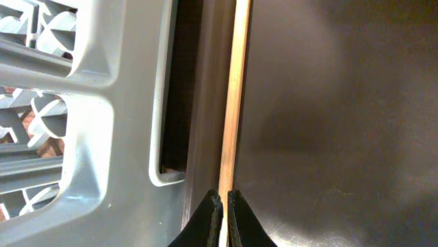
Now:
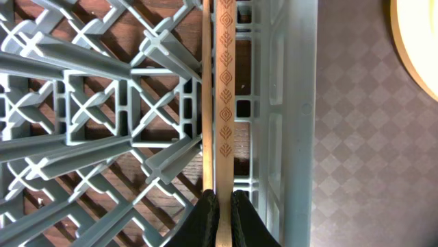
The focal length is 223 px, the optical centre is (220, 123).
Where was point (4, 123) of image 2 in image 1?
out of view
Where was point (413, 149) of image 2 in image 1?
[425, 107]
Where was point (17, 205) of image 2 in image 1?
out of view
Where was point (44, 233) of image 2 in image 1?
out of view
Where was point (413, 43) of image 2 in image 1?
out of view
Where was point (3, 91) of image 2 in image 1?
out of view
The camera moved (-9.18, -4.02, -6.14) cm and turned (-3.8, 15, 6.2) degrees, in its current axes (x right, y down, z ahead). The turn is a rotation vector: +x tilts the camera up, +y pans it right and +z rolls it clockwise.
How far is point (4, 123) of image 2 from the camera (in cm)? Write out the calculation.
Match in image 1: out of view, so can't triangulate
Depth: about 17.9 cm
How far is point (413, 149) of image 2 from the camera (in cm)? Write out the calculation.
Match in image 1: (425, 107)
Lens distortion: small
With the camera's turn undone = (425, 107) rotated by (3.8, -15, -6.2) degrees = (335, 80)
Parallax in x = 335 - 413 = -78 px
Pixels from centre = 335 - 220 = 115 px
Depth = (focal length * move right - pixels from centre * move ahead) / parallax = (223 * (-9.18) - 115 * (-6.14)) / (-78) = (-2047.14 - (-706.1)) / (-78) = -1341.04 / (-78) = 17.2 cm
